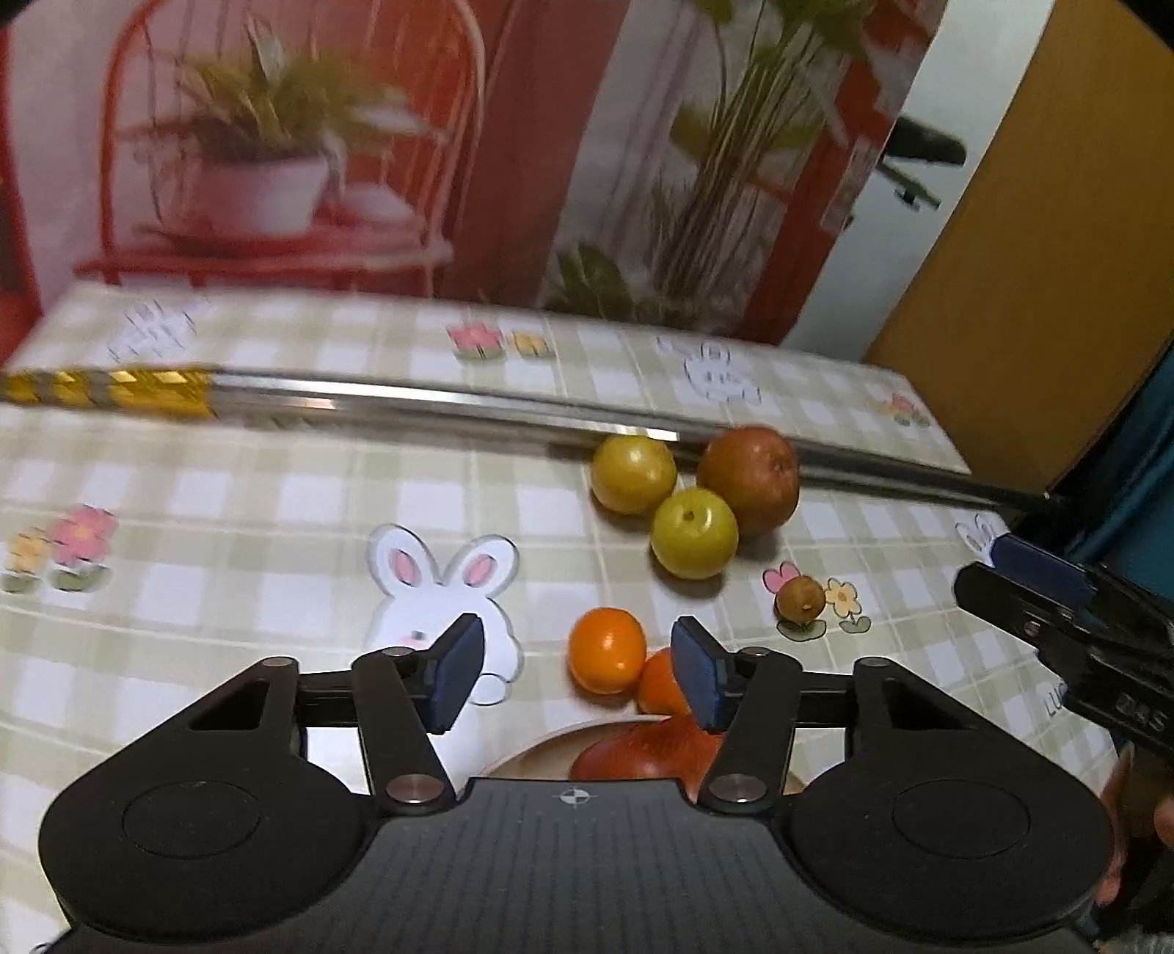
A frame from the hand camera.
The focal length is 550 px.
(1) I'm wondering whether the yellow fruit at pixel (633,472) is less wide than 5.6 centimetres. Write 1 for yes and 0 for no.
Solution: 1
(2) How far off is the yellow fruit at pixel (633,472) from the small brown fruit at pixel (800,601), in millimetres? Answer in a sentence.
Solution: Going straight from the small brown fruit at pixel (800,601) to the yellow fruit at pixel (633,472) covers 109 millimetres.
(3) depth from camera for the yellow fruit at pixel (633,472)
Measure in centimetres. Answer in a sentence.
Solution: The range from the camera to the yellow fruit at pixel (633,472) is 26.6 centimetres.
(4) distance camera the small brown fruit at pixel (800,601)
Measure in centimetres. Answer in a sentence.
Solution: Measured from the camera, the small brown fruit at pixel (800,601) is 26.2 centimetres away.
